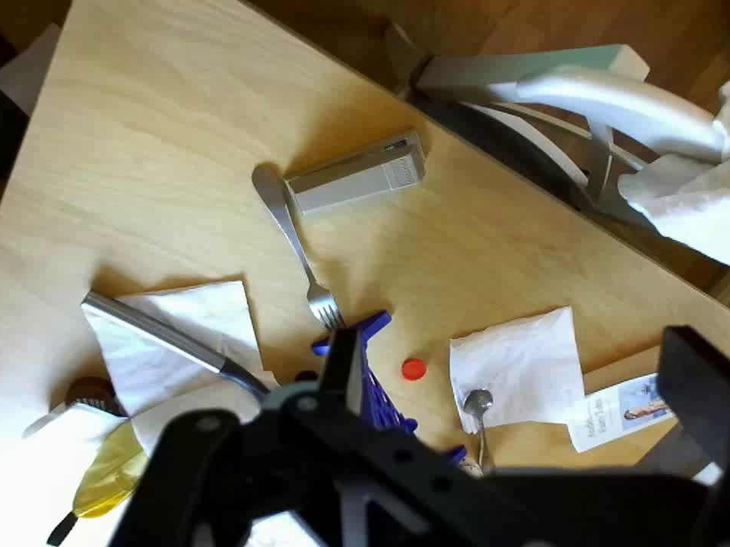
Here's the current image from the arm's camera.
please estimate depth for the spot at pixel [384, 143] Around 55.3 cm
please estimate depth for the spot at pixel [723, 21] Around 127.4 cm
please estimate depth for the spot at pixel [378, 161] Around 52.7 cm
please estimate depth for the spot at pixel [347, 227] Around 60.4 cm
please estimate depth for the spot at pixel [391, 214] Around 60.1 cm
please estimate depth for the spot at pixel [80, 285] Around 60.4 cm
